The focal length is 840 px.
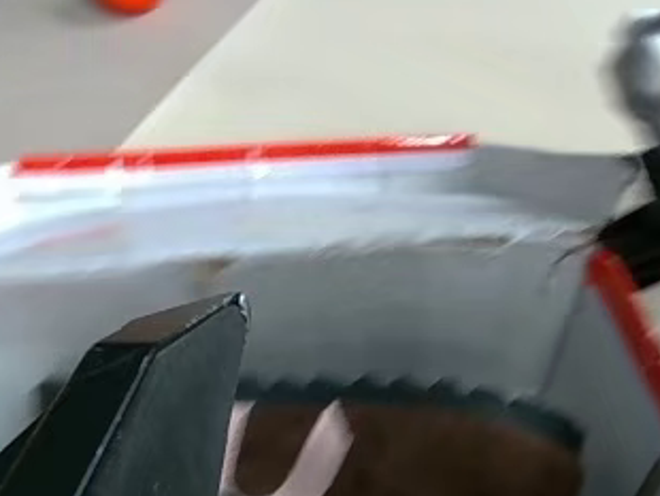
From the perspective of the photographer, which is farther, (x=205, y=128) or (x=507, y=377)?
(x=205, y=128)

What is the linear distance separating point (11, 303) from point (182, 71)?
0.838 feet

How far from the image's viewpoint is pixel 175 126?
42.5 cm

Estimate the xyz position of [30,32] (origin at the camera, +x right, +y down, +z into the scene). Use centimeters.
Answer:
(-15.9, -11.6, 48.5)

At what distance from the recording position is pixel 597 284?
0.259 meters

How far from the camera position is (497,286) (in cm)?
26.6

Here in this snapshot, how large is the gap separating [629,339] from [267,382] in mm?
113

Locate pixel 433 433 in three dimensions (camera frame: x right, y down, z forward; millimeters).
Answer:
(28, 51, 227)

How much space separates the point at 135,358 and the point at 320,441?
0.504 feet

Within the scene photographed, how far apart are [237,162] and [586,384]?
131 millimetres

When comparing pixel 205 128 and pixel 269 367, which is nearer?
pixel 269 367

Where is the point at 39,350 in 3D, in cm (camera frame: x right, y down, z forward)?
(-8.0, 2.9, 24.7)

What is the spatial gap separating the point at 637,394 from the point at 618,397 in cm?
1.0

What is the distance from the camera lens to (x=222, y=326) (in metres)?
0.098

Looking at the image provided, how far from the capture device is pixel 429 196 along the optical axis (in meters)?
0.279

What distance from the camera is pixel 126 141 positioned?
1.358 ft

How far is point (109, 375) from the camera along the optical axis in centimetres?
7.7

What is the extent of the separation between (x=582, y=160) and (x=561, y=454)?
0.342 ft

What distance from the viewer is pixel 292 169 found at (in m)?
0.270

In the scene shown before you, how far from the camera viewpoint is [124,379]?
0.076 meters
